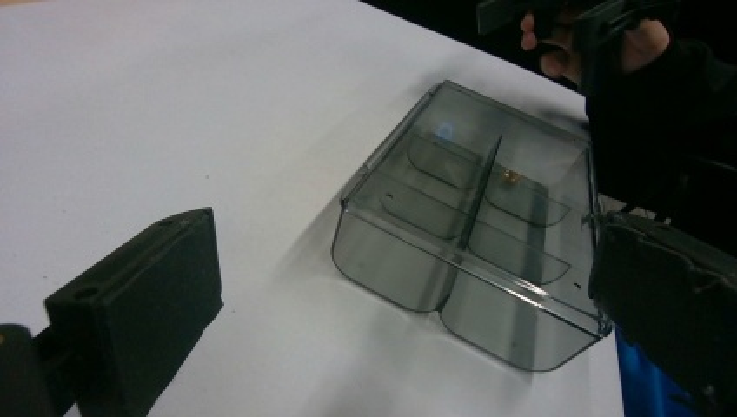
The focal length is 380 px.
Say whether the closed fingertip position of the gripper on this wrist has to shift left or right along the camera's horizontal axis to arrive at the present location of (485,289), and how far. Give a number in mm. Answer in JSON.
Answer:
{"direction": "right", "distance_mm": 41}

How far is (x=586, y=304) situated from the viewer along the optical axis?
0.168m

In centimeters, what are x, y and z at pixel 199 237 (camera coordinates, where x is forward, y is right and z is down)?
(7.9, -3.6, 0.6)

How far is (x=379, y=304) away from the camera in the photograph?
192 mm

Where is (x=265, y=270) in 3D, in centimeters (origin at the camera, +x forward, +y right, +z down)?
(19.0, -5.2, 3.1)

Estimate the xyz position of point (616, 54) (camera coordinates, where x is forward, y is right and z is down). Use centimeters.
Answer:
(33.1, 21.9, -13.6)

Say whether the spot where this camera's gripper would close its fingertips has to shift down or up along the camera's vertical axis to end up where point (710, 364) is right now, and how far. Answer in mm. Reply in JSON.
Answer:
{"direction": "down", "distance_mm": 18}

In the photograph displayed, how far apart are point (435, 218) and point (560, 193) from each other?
11.7 centimetres

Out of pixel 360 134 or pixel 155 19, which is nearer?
pixel 360 134

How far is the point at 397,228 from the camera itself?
0.546ft

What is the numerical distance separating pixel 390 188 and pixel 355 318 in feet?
0.331

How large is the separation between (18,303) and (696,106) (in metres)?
0.484

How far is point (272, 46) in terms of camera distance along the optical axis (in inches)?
14.92

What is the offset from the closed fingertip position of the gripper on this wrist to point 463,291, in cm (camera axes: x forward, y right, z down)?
(5.5, 3.3, 2.9)

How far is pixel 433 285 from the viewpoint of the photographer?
0.574ft

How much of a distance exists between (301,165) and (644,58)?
30.8 cm

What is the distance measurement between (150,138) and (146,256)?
8.11 inches

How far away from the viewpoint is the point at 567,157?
0.292 metres

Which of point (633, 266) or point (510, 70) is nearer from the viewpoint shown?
point (633, 266)

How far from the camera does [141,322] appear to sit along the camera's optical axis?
6.4 cm

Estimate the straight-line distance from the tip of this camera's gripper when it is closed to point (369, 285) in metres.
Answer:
0.088

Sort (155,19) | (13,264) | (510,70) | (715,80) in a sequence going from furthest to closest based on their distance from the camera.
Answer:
(510,70) → (155,19) → (715,80) → (13,264)

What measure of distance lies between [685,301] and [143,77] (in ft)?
1.105

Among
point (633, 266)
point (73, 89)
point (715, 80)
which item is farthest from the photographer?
point (715, 80)

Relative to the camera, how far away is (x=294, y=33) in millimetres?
416

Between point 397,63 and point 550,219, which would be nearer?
point 550,219

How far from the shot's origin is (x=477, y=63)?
1.626 feet
